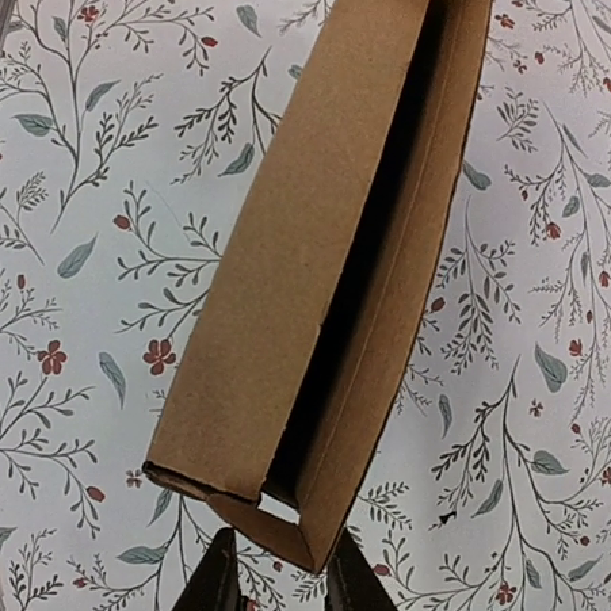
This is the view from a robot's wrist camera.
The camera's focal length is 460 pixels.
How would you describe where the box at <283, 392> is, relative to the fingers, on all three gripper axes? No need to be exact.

0 centimeters right / 2 centimeters up / 3 centimeters forward

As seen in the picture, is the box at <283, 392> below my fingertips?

no

